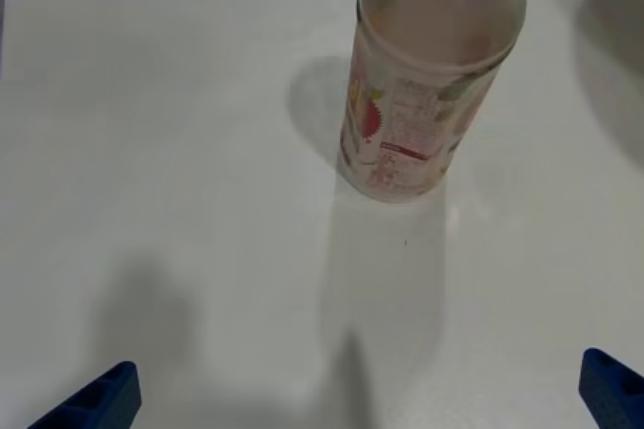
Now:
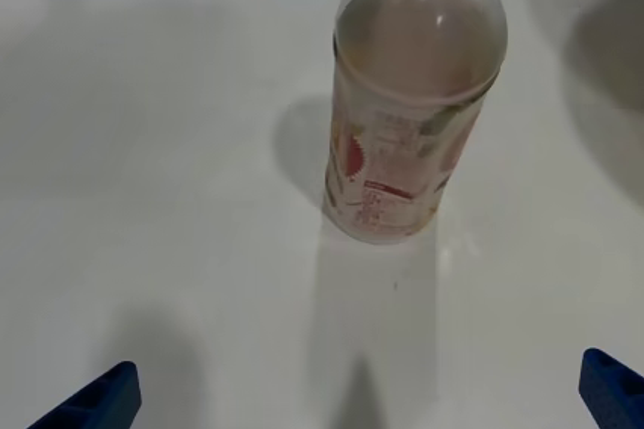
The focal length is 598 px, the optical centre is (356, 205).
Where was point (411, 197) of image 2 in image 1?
[425, 158]
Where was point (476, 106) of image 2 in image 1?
[492, 73]
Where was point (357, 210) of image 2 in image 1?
[372, 170]
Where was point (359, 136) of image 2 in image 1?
[377, 100]
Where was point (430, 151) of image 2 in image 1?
[446, 116]
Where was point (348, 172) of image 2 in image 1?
[365, 134]
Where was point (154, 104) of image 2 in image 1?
[171, 61]
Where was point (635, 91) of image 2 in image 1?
out of view
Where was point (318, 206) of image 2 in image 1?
[332, 164]
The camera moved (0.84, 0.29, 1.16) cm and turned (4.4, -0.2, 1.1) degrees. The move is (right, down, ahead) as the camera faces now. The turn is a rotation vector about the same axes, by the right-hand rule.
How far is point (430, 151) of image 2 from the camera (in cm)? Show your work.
Same point in image 1: (446, 116)
Lens distortion: small
Without the rotation = (446, 116) rotated by (-4.4, 0.2, -1.1) degrees = (446, 161)
Parallax in x = 446 - 430 = 16 px
Pixels from centre = 446 - 356 = 90 px
Depth = (focal length * move right - pixels from centre * move ahead) / parallax = (598 * 0.84 - 90 * 1.16) / 16 = (502.32 - 104.4) / 16 = 397.92 / 16 = 24.9 cm
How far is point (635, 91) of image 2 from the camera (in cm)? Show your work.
Same point in image 1: out of view, so can't triangulate
Depth ≈ 41.0 cm
